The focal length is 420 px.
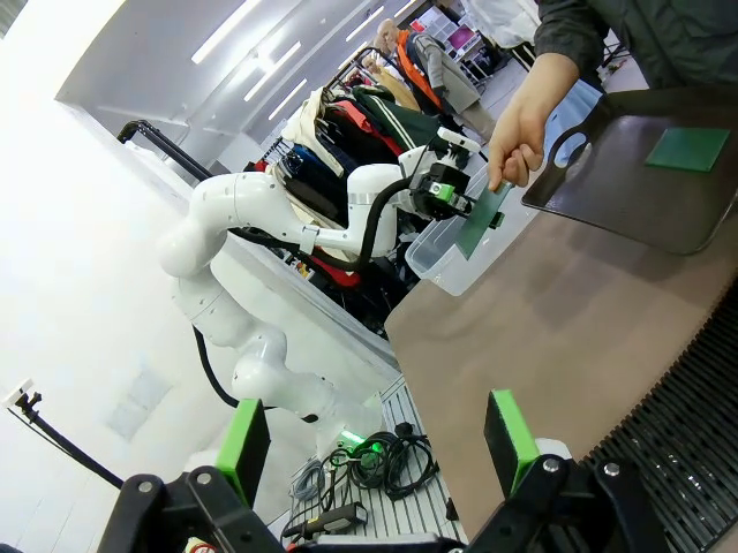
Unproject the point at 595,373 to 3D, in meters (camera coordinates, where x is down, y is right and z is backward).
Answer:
(0.112, 0.285, -0.466)

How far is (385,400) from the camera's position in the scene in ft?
3.57

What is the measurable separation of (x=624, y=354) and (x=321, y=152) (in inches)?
66.27

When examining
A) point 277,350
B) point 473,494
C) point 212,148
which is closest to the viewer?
point 473,494

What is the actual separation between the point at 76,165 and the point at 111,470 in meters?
1.96

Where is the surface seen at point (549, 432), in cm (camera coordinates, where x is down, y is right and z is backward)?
(18.4, 22.4, -46.5)

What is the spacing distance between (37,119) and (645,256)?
253.1 cm

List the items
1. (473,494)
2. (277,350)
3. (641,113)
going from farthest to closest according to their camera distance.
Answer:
(277,350), (641,113), (473,494)

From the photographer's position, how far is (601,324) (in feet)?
1.67

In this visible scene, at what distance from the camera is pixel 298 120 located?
196.6 cm

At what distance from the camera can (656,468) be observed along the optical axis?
0.990ft

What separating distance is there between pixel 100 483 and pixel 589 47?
3.13 meters

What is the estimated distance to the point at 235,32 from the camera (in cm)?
306.6

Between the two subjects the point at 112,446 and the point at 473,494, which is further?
the point at 112,446

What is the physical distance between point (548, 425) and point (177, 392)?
2.14 meters

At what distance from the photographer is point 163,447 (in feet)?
7.30

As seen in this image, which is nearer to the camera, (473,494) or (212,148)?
(473,494)

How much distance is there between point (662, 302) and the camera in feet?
1.44

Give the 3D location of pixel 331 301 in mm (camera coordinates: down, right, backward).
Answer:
(98, -232, -2520)

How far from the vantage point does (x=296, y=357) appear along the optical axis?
82.72 inches

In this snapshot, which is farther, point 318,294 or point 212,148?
point 212,148

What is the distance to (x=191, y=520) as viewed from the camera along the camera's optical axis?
10.0cm

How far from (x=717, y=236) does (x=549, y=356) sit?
29.8 centimetres
